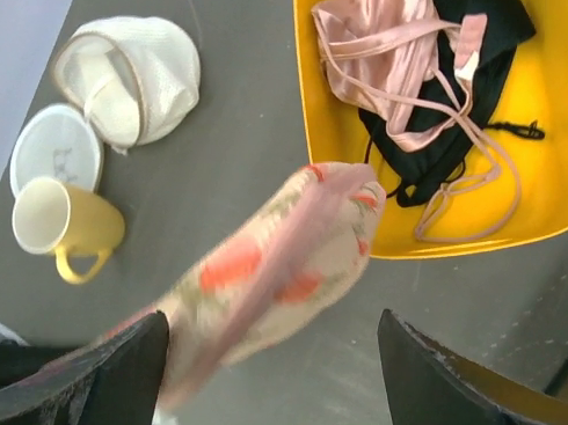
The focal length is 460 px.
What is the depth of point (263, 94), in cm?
51.7
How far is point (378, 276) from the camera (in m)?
0.456
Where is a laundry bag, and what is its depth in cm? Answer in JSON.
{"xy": [150, 64], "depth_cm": 47.6}
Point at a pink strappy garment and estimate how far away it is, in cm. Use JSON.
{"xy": [379, 29], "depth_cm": 41.6}
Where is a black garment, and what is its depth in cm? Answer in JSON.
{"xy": [426, 168], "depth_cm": 42.4}
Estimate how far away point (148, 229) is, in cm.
55.0
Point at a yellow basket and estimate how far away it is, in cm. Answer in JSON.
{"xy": [556, 82], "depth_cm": 37.8}
